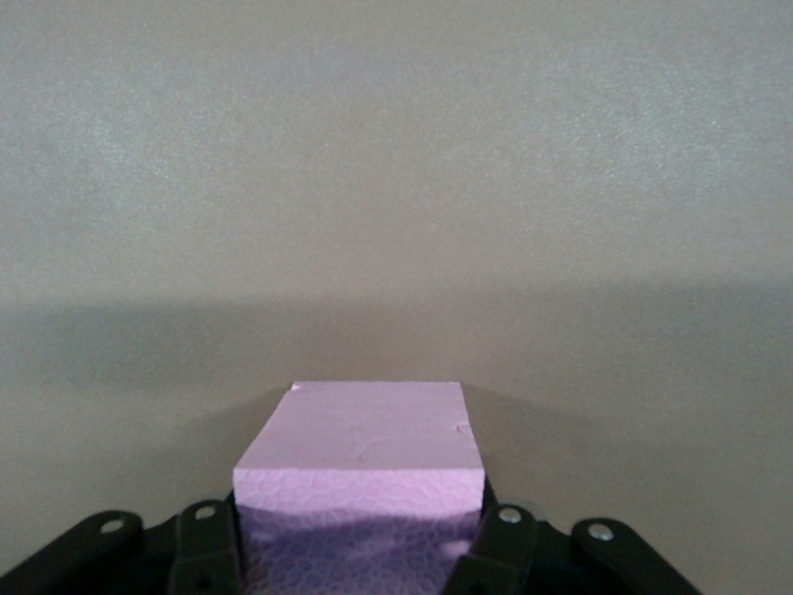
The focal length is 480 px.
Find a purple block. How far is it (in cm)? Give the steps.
Location: (359, 484)
Edge pixels: (234, 488), (482, 488)
Size in the image = 482 - 234 = 248 px
Actual size: about 5.8 cm
Distance from the camera = focal length * actual size / size in the image = 480 * 5.8 / 248 = 11.2 cm
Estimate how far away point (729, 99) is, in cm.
15.4
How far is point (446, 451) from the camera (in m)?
0.12
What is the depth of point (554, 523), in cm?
17.6
